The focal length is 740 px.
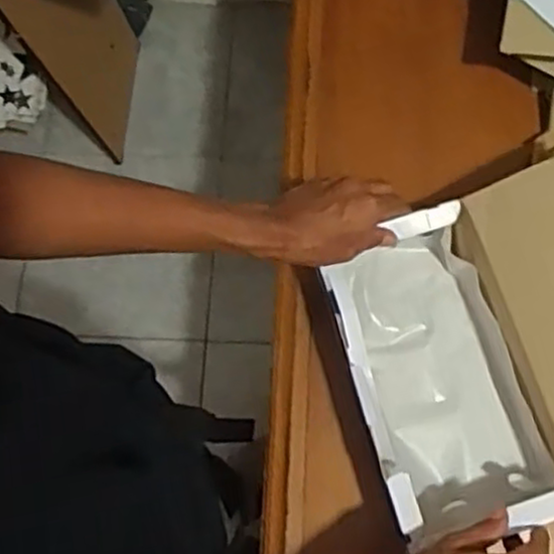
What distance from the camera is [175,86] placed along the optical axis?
1.628 m

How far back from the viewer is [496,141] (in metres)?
0.777

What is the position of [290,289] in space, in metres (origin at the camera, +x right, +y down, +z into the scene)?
(0.015, 0.010, 0.758)

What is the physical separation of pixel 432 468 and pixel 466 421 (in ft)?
0.191

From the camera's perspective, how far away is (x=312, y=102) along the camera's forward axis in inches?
31.55

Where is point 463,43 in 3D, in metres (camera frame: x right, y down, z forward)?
(0.214, -0.267, 0.808)

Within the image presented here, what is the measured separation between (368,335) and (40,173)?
37.2 cm

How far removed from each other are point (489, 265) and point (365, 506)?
252 mm

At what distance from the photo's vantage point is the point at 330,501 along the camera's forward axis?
2.337ft

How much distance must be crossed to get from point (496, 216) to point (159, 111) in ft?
3.668

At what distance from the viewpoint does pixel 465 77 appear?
80.5cm

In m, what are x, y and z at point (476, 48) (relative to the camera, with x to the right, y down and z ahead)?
(0.228, -0.260, 0.803)

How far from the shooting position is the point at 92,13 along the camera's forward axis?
4.234 feet

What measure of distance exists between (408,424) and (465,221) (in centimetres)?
20.1

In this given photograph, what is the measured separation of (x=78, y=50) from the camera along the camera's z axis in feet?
4.184

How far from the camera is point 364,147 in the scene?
0.801 meters

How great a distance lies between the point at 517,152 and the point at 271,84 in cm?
102.3

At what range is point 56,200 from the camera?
49.4 cm
